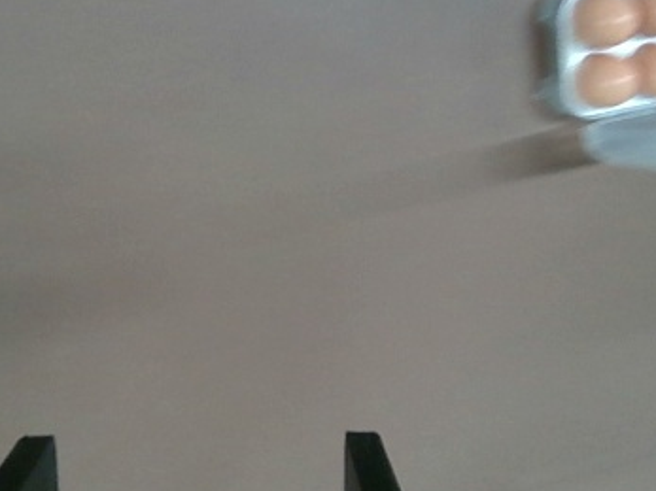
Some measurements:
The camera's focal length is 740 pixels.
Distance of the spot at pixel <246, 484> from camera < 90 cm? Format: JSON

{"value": true}

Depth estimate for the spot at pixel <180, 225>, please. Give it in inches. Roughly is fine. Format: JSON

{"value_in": 21}

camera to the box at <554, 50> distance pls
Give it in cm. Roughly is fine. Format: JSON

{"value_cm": 56}

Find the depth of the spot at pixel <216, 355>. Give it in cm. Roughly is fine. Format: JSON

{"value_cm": 58}

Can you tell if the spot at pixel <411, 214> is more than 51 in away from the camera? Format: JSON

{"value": false}

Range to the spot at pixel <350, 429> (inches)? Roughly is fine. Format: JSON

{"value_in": 25}

